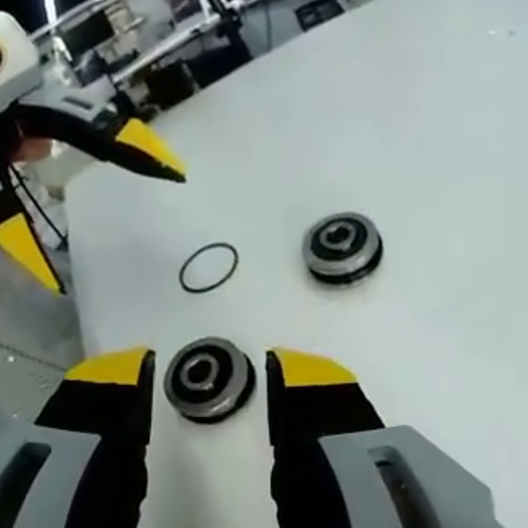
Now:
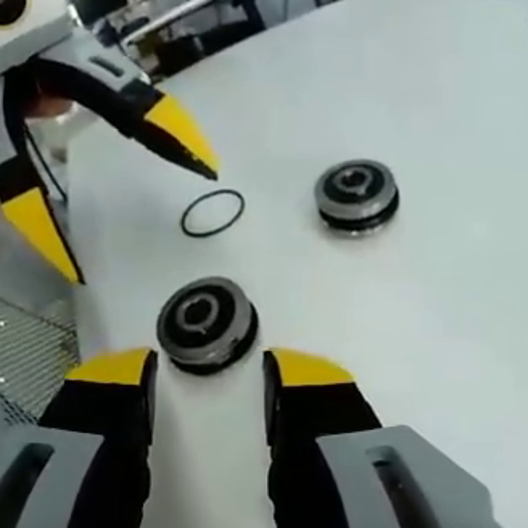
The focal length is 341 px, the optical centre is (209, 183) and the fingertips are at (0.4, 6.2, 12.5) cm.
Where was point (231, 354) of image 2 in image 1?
[232, 405]
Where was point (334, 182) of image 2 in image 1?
[320, 239]
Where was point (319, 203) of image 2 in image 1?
[307, 259]
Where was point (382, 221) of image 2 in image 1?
[368, 271]
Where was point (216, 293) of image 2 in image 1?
[215, 353]
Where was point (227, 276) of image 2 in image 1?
[224, 336]
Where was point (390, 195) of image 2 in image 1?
[374, 246]
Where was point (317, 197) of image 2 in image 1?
[306, 252]
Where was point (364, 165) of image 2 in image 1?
[348, 218]
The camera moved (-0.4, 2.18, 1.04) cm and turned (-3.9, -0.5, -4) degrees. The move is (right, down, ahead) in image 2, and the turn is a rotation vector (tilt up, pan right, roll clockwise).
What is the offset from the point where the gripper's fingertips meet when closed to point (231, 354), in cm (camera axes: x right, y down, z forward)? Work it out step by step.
Match in image 1: (232, 405)
Lens distortion: too large to triangulate
Estimated depth ≈ 12.0 cm
Right of the camera ≈ 0.8 cm
Down from the camera ≈ 6.6 cm
From the fingertips = (right, down, depth) − fingertips = (0.8, 6.6, 12.0) − (0.4, 6.2, 12.5) = (0.4, 0.4, -0.5) cm
Between the fingers? yes
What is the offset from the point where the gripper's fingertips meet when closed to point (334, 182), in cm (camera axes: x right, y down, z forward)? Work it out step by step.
Match in image 1: (320, 239)
Lens distortion: too large to triangulate
Estimated depth ≈ 16.3 cm
Right of the camera ≈ 6.2 cm
Down from the camera ≈ 0.0 cm
From the fingertips = (right, down, depth) − fingertips = (6.2, 0.0, 16.3) − (0.4, 6.2, 12.5) = (5.8, -6.2, 3.8) cm
Between the fingers? no
